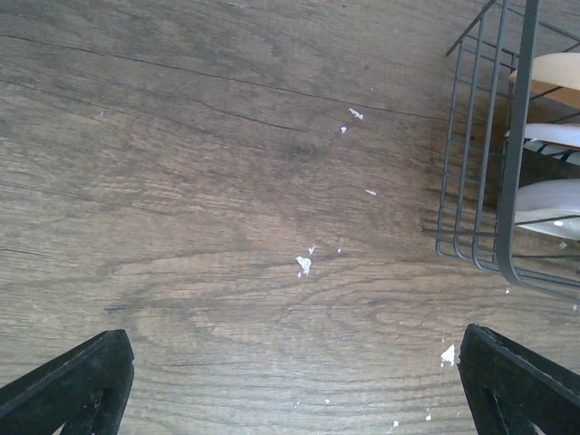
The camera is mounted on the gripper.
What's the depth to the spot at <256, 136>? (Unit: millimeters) around 290 millimeters
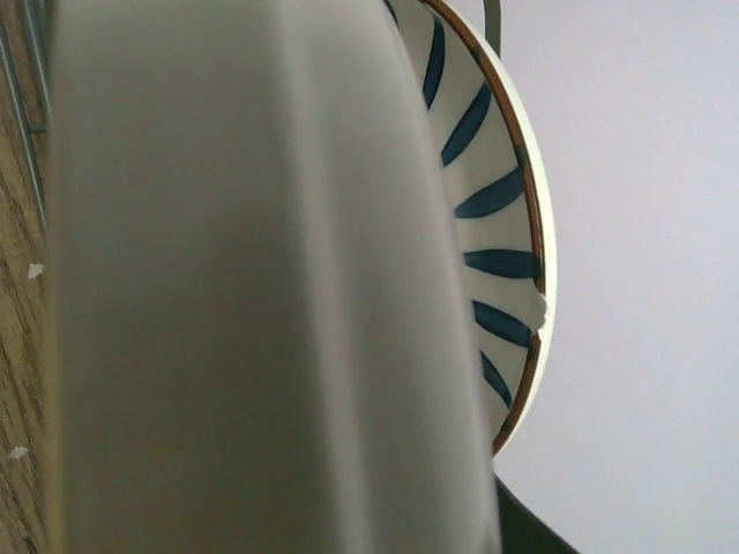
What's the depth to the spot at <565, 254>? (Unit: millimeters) around 421 millimeters
